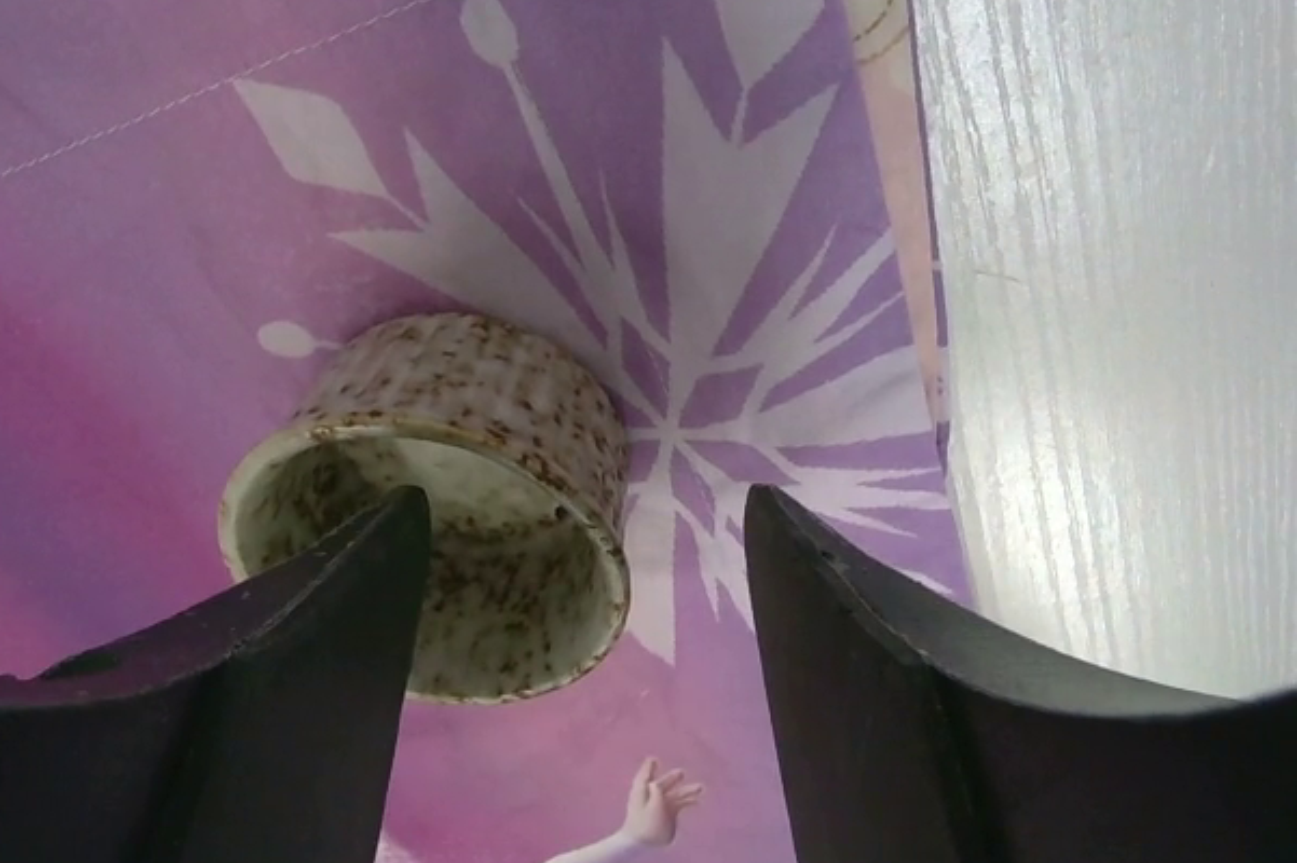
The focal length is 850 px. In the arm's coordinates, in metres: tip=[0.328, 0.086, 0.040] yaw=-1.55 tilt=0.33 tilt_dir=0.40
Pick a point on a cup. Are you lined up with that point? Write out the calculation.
Cup: at (465, 408)
Where the gripper would land: (592, 464)
Offset right in the picture ≈ -0.018 m
Offset up in the picture ≈ 0.023 m
Picture right, in the arm's axes = (cos(yaw), sin(yaw)) = (cos(-1.55), sin(-1.55)) = (0.021, -1.000)
Picture up, in the arm's axes = (-sin(yaw), cos(yaw)) = (1.000, 0.021)
Move = offset right × picture right + offset up × picture up = -0.018 × (0.021, -1.000) + 0.023 × (1.000, 0.021) = (0.023, 0.018) m
Goal = tip + move = (0.328, 0.086) + (0.023, 0.018) = (0.351, 0.104) m
Distance to move = √(0.023² + 0.018²) = 0.029 m
Lined up (within 0.02 m)? 0.029 ≥ 0.02, so no
